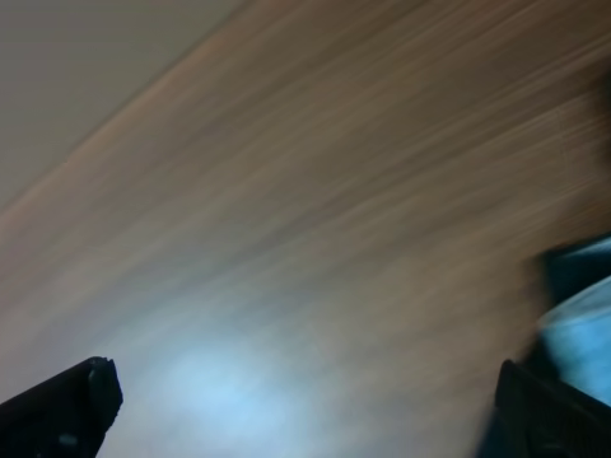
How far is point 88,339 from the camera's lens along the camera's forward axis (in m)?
0.395

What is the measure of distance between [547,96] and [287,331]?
0.756 feet

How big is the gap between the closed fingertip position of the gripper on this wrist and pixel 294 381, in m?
0.206

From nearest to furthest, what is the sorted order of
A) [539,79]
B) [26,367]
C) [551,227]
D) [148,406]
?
[551,227] < [539,79] < [148,406] < [26,367]

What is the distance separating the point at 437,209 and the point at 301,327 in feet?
0.408

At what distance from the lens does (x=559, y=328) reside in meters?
0.204

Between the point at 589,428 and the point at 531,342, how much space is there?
0.600ft

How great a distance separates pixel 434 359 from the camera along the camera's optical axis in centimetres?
24.9

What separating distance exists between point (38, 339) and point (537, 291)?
462 mm

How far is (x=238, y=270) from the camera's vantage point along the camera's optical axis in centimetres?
33.0

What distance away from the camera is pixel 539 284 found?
23.2 centimetres

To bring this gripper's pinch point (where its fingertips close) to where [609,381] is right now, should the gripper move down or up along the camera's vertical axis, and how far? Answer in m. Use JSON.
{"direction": "down", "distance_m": 0.035}

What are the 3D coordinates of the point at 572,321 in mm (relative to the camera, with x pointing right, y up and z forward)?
(130, -45, 200)

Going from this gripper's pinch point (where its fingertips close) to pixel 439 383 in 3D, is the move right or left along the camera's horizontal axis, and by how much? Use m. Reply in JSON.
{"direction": "right", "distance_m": 0.080}

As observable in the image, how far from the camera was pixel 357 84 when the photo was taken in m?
0.315

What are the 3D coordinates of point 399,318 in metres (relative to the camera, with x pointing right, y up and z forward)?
(0.060, -0.057, 0.264)

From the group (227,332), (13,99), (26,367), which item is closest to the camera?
(227,332)

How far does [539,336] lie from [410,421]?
0.090 metres

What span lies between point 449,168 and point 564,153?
65 millimetres

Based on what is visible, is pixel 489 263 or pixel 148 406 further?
pixel 148 406

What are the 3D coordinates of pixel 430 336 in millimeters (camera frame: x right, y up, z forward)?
(77, -66, 253)

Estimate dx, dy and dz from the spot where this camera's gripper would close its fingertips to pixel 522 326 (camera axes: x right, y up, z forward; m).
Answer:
(0.122, -0.020, 0.136)

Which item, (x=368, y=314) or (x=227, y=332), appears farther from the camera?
(x=227, y=332)

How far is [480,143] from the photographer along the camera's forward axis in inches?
10.38

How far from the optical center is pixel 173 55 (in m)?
0.415

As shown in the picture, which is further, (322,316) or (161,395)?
(161,395)

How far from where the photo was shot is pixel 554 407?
0.074 meters
